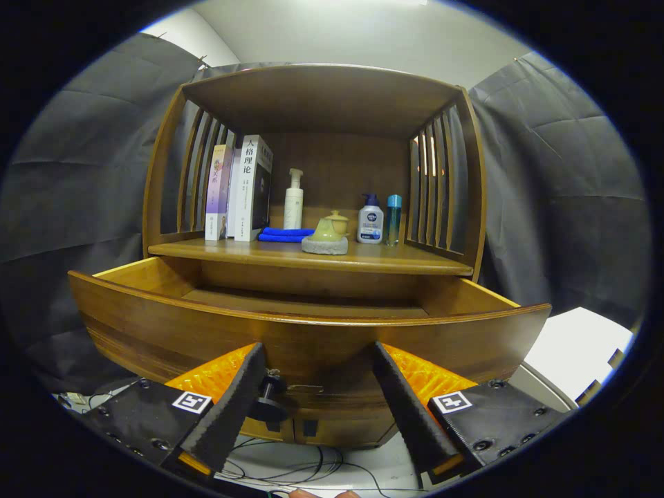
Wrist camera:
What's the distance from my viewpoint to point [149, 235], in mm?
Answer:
292 mm
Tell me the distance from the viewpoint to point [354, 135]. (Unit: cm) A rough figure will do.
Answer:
60 cm
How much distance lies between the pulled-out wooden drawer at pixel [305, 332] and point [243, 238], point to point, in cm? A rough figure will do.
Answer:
36 cm
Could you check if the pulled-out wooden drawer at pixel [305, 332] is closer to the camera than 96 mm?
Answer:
no
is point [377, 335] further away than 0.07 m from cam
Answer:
yes
